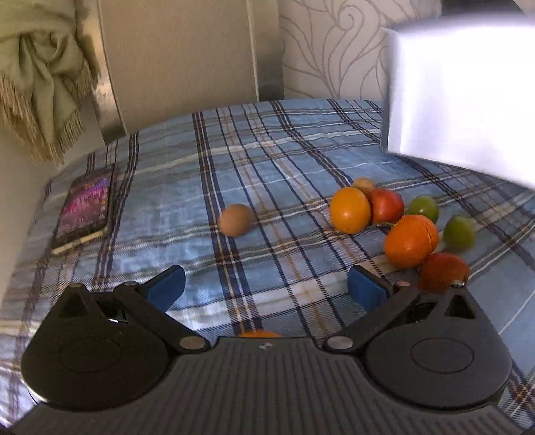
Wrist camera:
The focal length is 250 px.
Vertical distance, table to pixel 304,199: 0.0cm.
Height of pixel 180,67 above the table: 10.1cm.
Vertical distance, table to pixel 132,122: 1.6cm.
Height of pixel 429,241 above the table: 2.7cm.
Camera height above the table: 13.4cm.
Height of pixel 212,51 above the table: 12.2cm.
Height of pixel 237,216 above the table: 1.6cm.
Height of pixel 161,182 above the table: 0.0cm.
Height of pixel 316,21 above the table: 17.5cm.
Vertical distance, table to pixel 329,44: 11.8cm.
